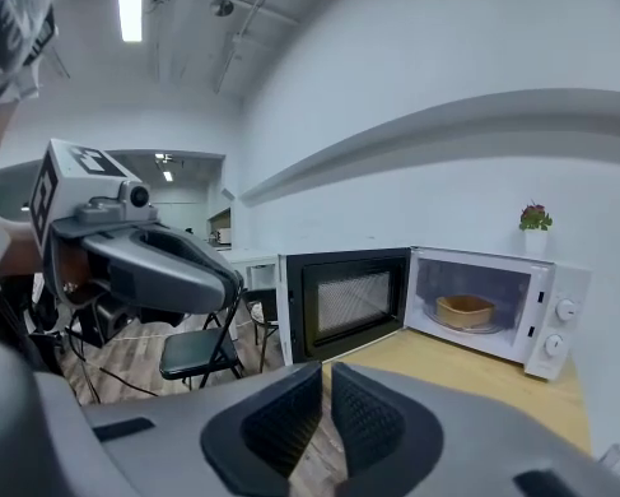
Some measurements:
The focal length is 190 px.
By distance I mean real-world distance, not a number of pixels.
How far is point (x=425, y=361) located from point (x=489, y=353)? Best guess: 19 cm.
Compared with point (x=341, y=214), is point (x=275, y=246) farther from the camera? Yep.
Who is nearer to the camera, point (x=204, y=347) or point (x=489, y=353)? That would be point (x=489, y=353).
